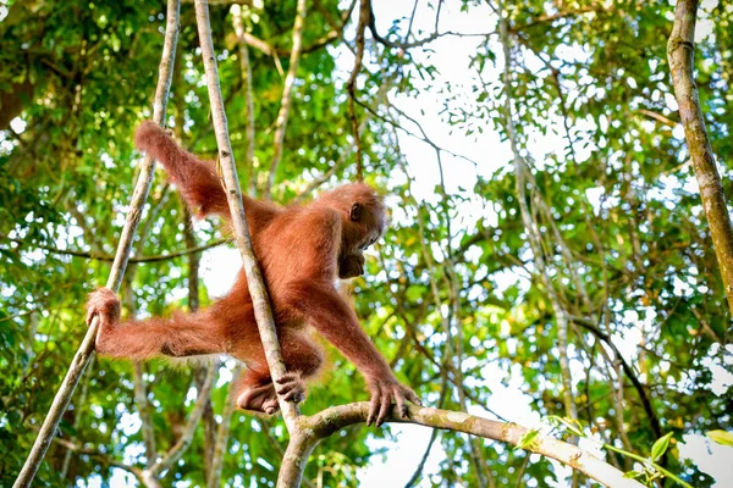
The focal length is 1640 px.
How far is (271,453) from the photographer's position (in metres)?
15.0

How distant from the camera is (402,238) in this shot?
54.2 feet

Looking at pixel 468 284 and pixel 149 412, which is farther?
pixel 468 284

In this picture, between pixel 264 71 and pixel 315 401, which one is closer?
pixel 315 401

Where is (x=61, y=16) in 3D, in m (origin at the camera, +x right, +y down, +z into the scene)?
(-2.39, -1.79, 12.89)

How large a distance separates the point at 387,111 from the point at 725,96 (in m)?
2.70

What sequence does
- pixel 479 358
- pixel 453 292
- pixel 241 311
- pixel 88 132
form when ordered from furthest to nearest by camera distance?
pixel 479 358 → pixel 88 132 → pixel 453 292 → pixel 241 311

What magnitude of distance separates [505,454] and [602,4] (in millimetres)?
4260

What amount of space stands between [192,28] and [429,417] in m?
11.7

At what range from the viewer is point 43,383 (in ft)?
38.7

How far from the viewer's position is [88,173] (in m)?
12.7

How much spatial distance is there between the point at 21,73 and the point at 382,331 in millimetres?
5194

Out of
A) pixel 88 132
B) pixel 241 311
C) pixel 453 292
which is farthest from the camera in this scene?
pixel 88 132

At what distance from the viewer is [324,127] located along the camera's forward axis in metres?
17.4

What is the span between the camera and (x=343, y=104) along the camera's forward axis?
17.5 m

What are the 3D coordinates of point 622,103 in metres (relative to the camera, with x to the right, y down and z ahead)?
(1.99, -1.10, 12.77)

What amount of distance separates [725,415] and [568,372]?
140 centimetres

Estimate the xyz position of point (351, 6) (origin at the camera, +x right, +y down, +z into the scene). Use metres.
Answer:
(-0.12, -1.86, 12.86)

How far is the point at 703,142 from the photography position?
4.75 meters

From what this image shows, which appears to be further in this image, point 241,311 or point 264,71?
point 264,71

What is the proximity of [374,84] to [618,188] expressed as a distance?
253 centimetres

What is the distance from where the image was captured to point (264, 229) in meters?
8.36

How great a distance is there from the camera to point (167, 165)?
8492 millimetres
